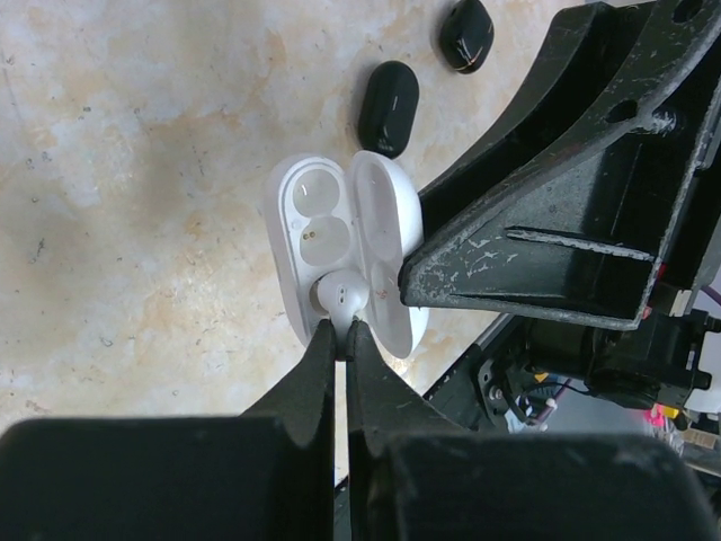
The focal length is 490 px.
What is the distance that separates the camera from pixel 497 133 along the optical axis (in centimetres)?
17.0

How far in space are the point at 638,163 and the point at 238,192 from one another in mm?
195

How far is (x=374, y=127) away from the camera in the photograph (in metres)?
0.32

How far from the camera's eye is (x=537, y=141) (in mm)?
169

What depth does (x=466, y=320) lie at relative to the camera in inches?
17.11

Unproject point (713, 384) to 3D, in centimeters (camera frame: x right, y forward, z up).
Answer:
(26.0, 36.3, -8.4)

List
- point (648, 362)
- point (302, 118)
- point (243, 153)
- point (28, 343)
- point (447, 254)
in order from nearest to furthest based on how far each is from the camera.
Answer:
1. point (447, 254)
2. point (28, 343)
3. point (243, 153)
4. point (302, 118)
5. point (648, 362)

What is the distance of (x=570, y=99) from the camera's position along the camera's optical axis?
0.17m

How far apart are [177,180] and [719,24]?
223 mm

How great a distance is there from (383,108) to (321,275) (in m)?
0.20

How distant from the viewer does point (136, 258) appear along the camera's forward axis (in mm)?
235

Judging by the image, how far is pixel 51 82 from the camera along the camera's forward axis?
0.20 meters

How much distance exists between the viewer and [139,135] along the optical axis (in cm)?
23.1

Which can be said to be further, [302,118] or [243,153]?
[302,118]

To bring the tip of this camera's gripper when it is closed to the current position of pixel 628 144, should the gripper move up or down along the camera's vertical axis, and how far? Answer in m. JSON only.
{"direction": "up", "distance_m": 0.058}

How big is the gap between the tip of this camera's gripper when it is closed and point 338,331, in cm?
0.6

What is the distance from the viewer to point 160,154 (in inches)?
9.41

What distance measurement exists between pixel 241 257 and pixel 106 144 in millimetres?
90

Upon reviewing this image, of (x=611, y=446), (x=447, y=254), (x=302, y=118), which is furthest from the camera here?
(x=302, y=118)

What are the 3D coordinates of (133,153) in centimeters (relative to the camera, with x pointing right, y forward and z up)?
(-10.9, 23.0, 5.6)

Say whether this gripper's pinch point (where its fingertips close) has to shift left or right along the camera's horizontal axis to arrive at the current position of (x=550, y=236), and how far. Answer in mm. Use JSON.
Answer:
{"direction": "right", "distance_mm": 61}

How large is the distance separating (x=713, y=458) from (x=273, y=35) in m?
1.05

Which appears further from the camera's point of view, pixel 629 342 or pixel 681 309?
pixel 629 342

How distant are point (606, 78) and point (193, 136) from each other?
0.623ft

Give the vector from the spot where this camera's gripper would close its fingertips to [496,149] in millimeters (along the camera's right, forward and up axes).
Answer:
(50, 15, 60)

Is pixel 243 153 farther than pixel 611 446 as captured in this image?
Yes

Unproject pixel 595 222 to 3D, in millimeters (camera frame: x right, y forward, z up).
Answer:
(75, 157, 15)
